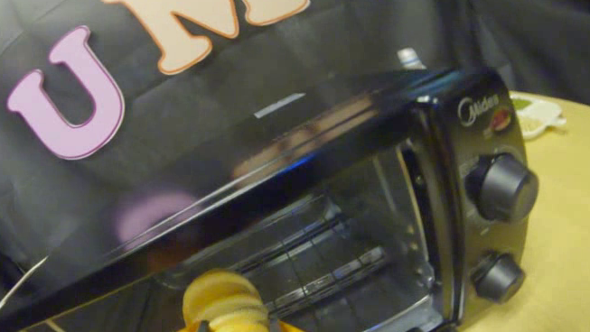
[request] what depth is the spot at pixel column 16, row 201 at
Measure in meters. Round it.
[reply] approximately 0.51m
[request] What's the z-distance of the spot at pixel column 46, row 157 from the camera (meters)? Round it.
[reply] approximately 0.52m
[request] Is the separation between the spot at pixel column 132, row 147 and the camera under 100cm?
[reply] yes
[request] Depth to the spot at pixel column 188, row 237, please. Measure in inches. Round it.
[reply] approximately 4in
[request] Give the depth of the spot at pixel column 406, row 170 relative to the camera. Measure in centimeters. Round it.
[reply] approximately 15cm
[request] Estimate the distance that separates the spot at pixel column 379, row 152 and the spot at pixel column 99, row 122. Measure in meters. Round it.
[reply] approximately 0.62m
